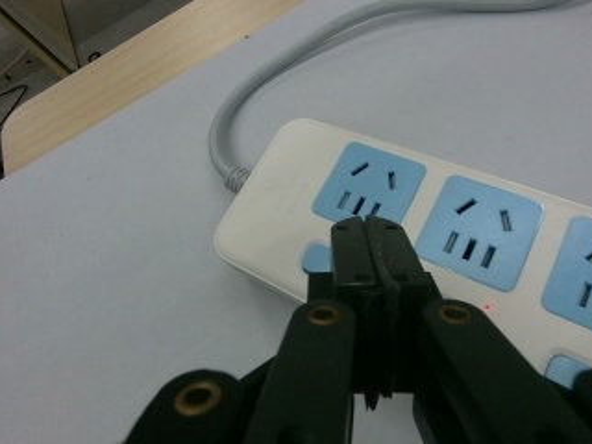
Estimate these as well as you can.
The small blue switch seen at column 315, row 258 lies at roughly 6 in from the camera.
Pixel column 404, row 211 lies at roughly 6 in from the camera.
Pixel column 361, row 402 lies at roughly 6 in from the camera.
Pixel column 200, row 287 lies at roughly 7 in from the camera.
